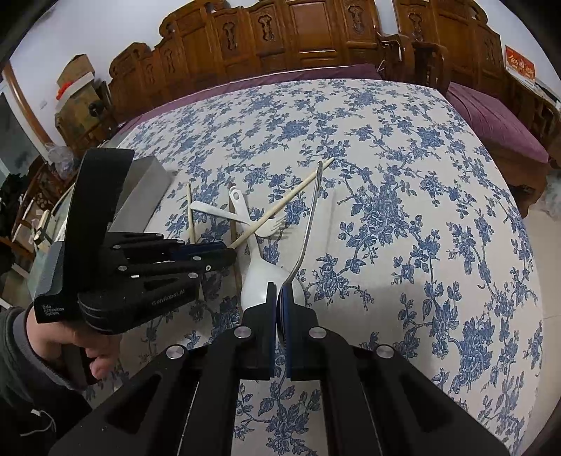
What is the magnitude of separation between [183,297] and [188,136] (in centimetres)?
42.9

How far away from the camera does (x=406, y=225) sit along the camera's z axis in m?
0.196

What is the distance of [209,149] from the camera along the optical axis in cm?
35.7

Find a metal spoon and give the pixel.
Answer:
(309, 228)

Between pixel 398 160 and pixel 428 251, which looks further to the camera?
pixel 398 160

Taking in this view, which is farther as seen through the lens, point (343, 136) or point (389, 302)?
point (343, 136)

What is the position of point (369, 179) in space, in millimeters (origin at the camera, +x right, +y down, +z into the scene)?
(108, -69, 238)

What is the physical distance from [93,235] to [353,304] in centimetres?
19.2

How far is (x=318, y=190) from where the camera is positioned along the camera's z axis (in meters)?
0.244

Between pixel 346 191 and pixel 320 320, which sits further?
pixel 346 191

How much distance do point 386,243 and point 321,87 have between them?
439mm

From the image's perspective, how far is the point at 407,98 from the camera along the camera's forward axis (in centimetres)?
34.3

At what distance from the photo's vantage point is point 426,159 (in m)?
0.237

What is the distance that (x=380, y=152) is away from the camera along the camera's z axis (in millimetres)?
260

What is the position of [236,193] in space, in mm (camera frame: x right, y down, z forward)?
(-53, -53, 262)

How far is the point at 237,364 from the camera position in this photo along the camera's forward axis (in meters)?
0.065

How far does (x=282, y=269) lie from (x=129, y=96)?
200.3 centimetres

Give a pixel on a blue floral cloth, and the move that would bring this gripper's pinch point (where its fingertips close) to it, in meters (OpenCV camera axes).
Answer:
(385, 175), offset (0.130, -0.112, 0.107)

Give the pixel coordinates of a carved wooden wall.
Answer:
(315, 31)

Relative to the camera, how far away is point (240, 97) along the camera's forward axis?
48.8cm
